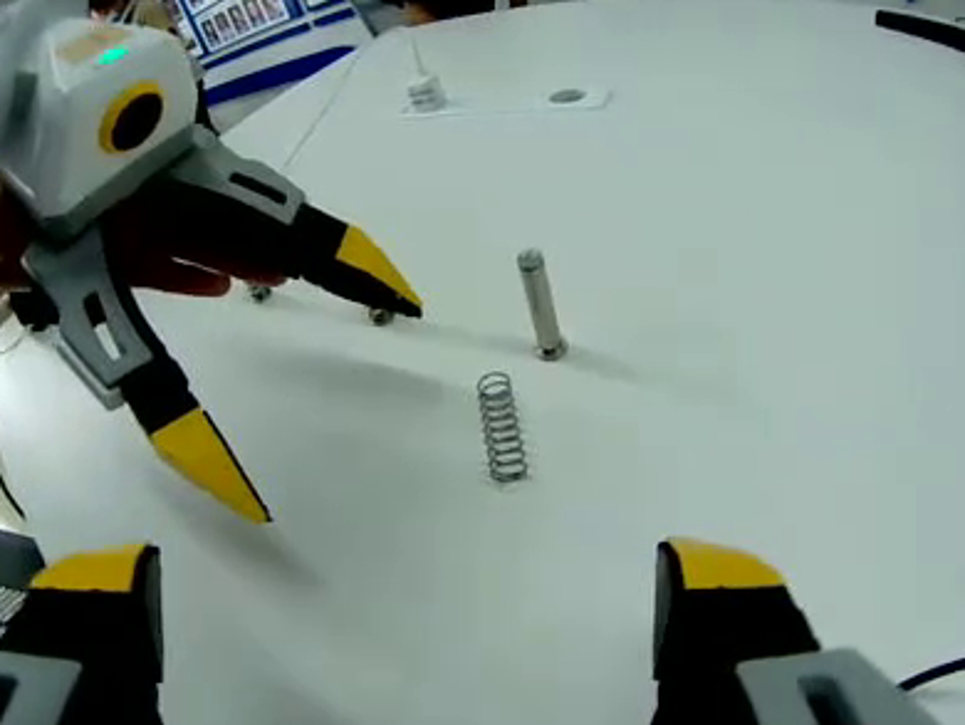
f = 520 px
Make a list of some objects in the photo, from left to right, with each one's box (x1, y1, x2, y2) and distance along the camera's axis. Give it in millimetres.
metal spring: [478, 371, 530, 485]; 211 mm
small metal part: [517, 250, 569, 361]; 244 mm

